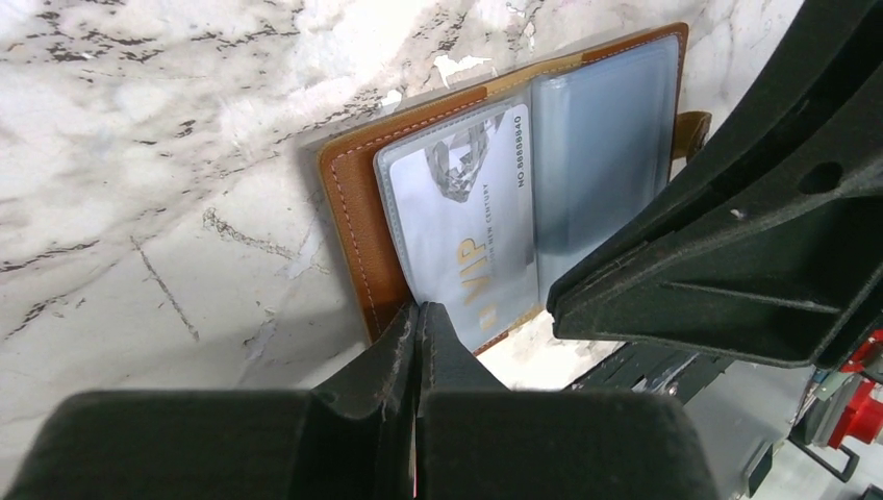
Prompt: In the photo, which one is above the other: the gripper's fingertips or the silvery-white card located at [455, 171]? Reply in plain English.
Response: The silvery-white card located at [455, 171] appears above the gripper's fingertips in the photo.

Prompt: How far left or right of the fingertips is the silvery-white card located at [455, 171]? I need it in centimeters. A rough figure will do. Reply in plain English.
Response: 1 cm to the right, more or less.

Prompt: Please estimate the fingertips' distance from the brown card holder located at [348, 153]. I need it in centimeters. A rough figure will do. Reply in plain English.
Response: 6 cm from the fingertips.

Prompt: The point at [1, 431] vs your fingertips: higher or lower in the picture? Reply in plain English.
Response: The point at [1, 431] is lower in the picture.

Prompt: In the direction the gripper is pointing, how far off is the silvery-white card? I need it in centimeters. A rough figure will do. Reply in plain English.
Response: Looks like 3 cm.

